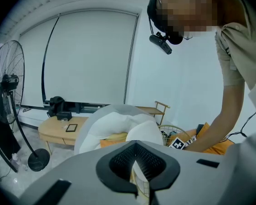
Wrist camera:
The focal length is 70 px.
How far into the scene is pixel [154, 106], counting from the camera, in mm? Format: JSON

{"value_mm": 1253}

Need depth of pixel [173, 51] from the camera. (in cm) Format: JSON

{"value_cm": 103.1}

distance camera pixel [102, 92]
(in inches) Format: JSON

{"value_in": 46.4}

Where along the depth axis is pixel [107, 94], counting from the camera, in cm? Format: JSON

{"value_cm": 120.1}

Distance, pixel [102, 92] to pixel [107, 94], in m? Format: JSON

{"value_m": 0.090}

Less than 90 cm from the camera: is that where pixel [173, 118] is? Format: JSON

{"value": false}

